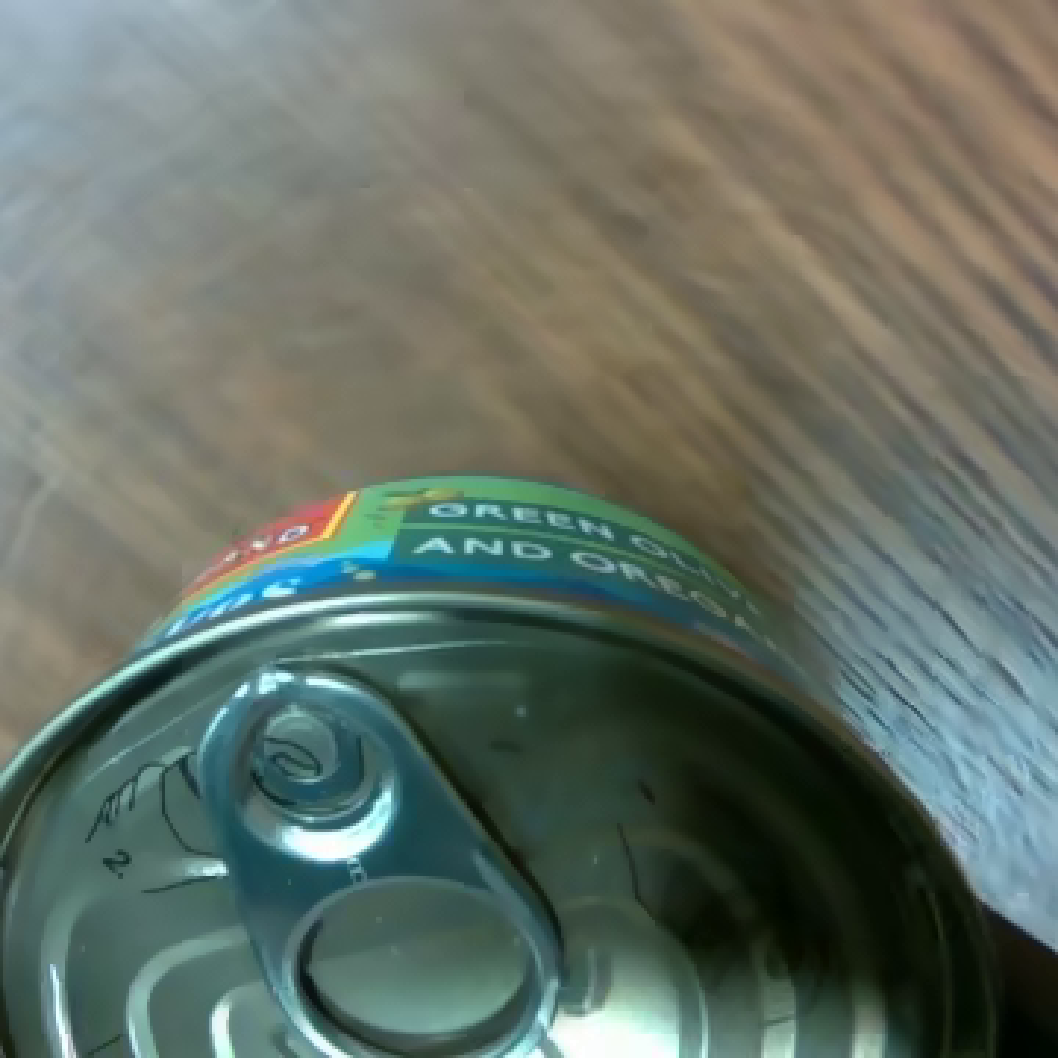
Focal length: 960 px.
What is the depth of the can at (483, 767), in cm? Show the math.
Physical size ≈ 6.3 cm
Edges: (10, 767), (883, 767)
Apparent size = 883 - 10 = 873 px
Depth = focal length × physical size / apparent size = 960 × 6.3 / 873 = 6.9 cm
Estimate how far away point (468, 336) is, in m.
0.09
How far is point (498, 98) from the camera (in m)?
0.08
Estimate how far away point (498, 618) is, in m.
0.07
